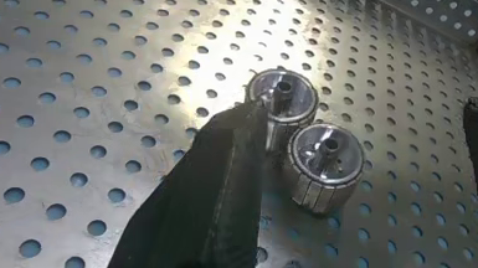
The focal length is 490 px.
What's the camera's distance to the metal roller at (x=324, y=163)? 0.213 m.
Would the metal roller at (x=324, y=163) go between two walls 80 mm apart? Yes.
